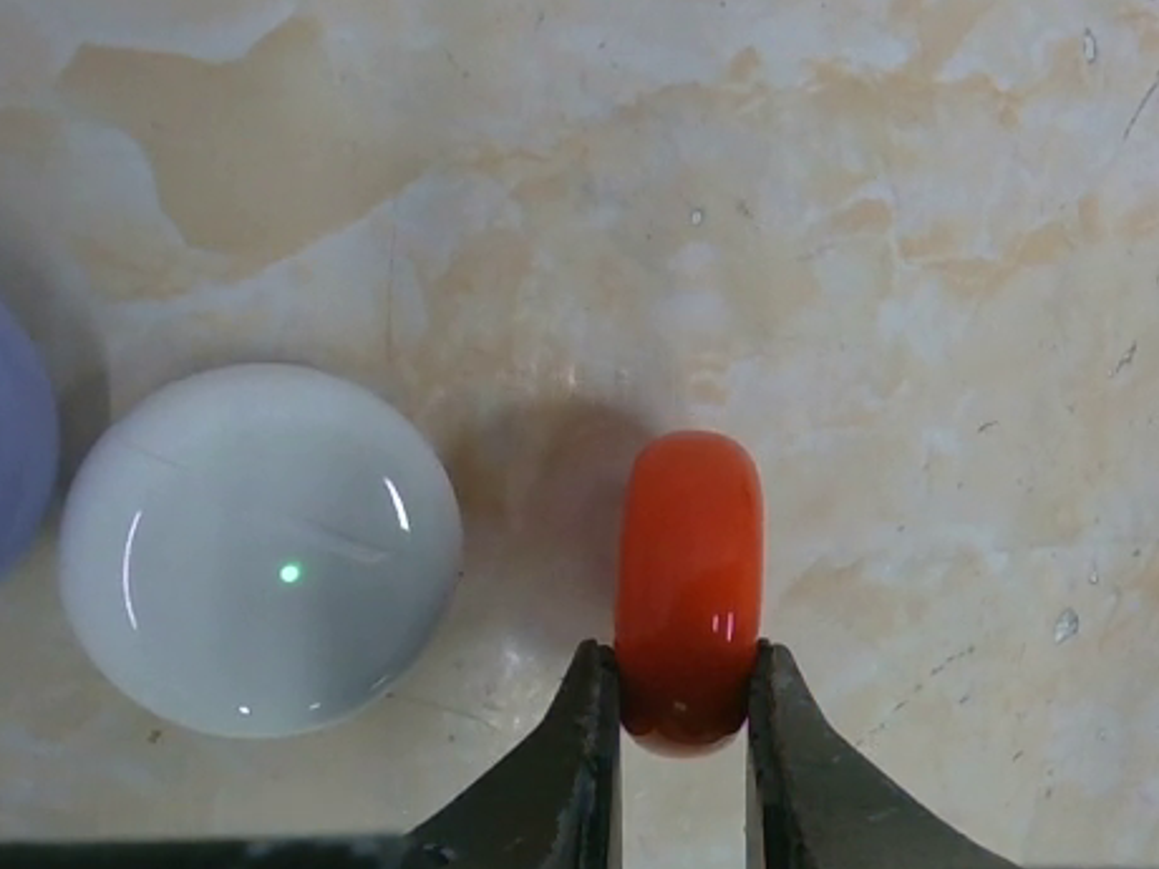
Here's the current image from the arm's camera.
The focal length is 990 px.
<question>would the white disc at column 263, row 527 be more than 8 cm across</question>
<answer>no</answer>
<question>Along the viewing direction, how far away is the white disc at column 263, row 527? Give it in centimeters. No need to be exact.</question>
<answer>approx. 12 cm</answer>
